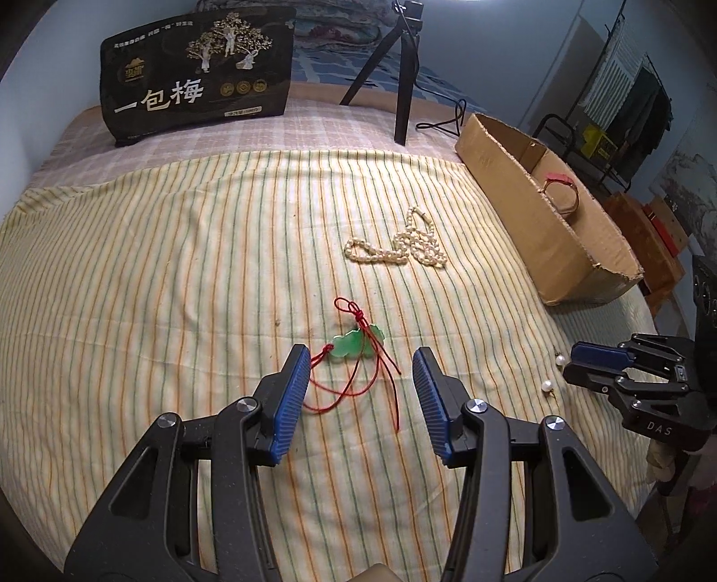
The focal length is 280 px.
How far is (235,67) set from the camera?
8.57 inches

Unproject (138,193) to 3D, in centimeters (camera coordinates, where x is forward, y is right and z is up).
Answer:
(16.8, -18.6, 7.6)

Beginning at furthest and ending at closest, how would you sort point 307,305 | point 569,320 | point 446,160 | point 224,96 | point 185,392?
point 446,160 > point 224,96 > point 569,320 > point 307,305 > point 185,392

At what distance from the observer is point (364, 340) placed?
0.495 feet

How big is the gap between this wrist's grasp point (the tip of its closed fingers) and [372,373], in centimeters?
2.0

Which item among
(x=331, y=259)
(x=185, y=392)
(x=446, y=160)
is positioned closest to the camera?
(x=185, y=392)

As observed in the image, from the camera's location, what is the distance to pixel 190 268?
15.0 cm

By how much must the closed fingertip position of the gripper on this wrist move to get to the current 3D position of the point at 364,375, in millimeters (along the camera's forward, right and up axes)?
(11, 3, -14)

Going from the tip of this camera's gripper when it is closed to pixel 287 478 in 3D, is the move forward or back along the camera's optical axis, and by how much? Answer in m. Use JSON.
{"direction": "back", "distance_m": 0.027}

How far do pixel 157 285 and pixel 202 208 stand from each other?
70mm

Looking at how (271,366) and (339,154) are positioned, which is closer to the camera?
(271,366)

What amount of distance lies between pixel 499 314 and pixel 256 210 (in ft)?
0.638

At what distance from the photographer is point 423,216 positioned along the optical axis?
0.742 feet

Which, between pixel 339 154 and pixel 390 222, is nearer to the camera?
pixel 390 222

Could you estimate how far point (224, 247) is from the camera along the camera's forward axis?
16.6 cm

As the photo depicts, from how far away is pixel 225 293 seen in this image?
0.485 ft

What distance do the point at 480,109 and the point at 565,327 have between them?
73.5 centimetres

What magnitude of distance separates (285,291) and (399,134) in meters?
0.267

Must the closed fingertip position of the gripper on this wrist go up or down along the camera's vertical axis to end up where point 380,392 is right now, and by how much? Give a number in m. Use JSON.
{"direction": "down", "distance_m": 0.023}

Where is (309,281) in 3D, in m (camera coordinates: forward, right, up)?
(0.167, -0.030, 0.001)

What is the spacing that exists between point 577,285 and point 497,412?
168 mm

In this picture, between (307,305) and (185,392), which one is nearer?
(185,392)

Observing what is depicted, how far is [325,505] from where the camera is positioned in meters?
0.100

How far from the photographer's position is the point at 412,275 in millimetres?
187

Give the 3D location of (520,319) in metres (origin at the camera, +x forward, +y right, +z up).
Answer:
(0.188, 0.125, -0.028)

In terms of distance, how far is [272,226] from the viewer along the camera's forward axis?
184mm

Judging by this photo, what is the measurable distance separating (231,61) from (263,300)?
27.9 centimetres
